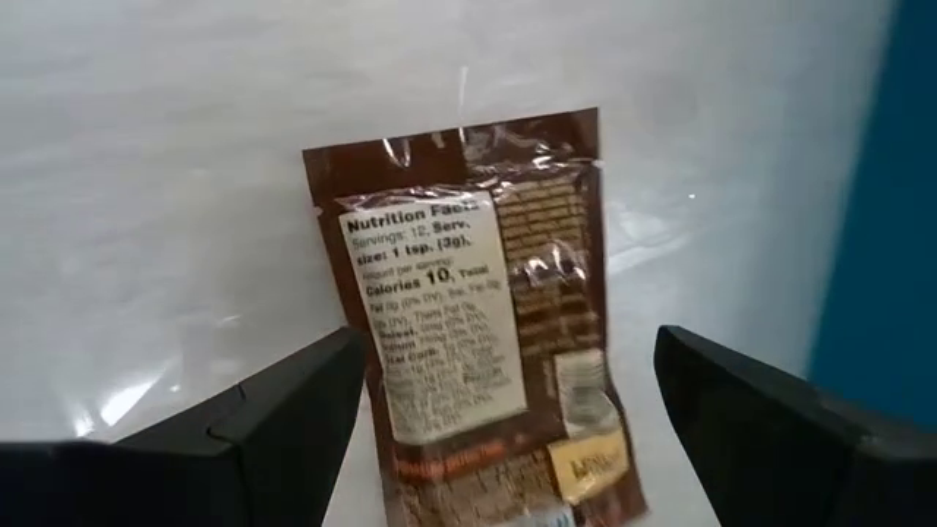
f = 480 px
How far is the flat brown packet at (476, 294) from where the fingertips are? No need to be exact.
2 cm
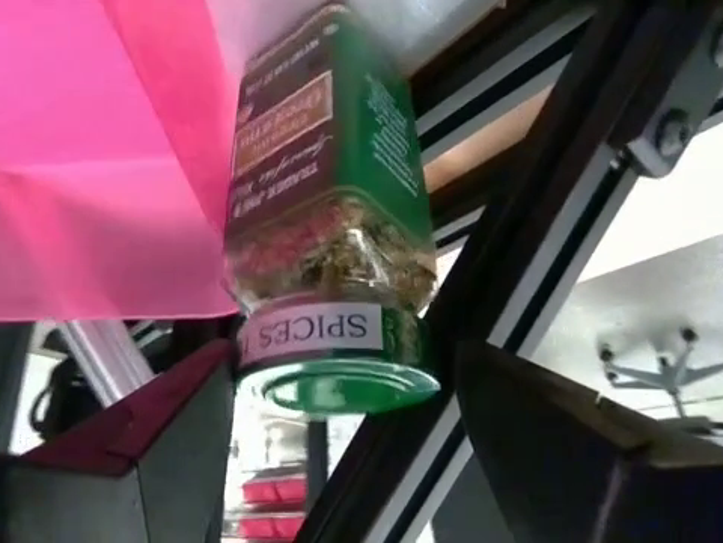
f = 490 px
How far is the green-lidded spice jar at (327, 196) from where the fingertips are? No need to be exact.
4 cm
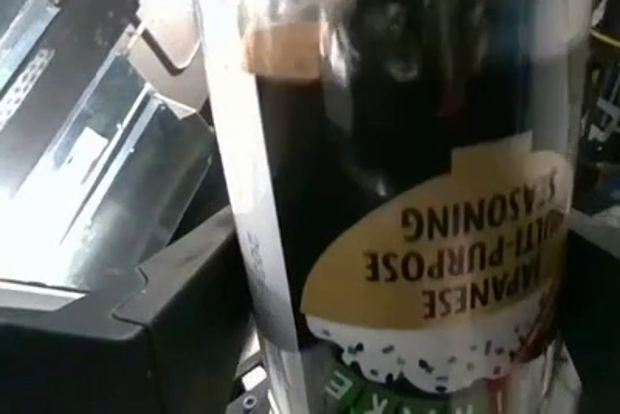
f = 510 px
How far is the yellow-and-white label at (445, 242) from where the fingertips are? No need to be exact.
4 cm
